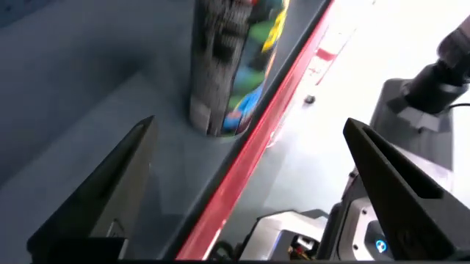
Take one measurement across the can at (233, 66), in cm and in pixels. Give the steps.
Physical size ≈ 6.0 cm
Endpoints: (191, 63), (269, 69)
Size in pixels = √((269 − 191)² + (69 − 63)²) = 78 px
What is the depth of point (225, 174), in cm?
22.5
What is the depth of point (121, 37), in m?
0.284
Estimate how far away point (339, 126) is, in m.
1.559
